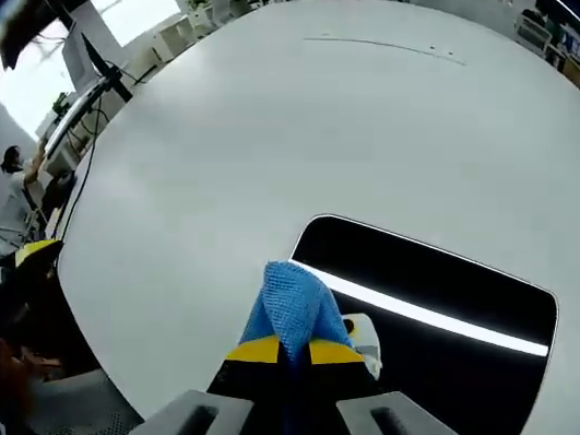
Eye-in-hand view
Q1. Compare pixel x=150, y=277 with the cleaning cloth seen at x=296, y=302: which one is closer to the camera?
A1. the cleaning cloth seen at x=296, y=302

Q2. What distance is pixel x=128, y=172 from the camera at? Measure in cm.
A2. 27.6 cm

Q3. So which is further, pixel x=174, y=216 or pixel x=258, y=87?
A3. pixel x=258, y=87

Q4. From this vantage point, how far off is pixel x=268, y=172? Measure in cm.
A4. 20.4 cm

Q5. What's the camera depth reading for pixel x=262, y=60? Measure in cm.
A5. 34.3 cm

